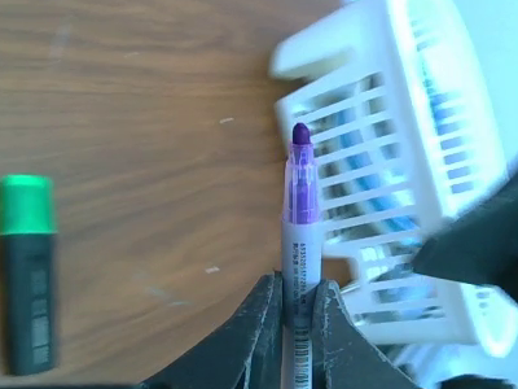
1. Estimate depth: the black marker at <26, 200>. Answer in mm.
Roughly 269 millimeters from the viewpoint.
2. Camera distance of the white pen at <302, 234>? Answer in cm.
Looks like 13.4 centimeters.
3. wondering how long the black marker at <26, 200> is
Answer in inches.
I'd put the black marker at <26, 200> at 4.1 inches.
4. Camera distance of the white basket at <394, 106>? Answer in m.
0.444 meters, roughly.
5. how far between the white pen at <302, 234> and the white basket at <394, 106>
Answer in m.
Close to 0.331 meters.
